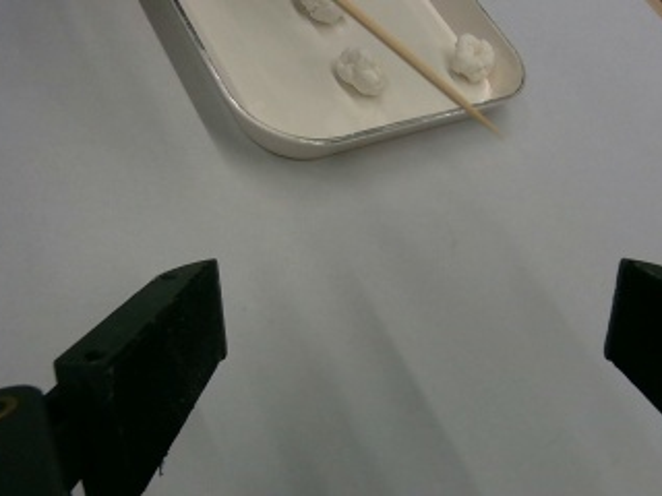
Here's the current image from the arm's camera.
I want to know how far the point at (526, 271) is from the camera.
177 mm.
How far is the point at (156, 399) away from the point at (592, 246)?
193 mm.
How much further away from here is the point at (383, 36) than the point at (241, 236)?
57 mm.
Work out how far the point at (319, 98) is from the camera's viewpoint.
185 mm.
What's the camera's distance to the point at (141, 46)?
176 mm.
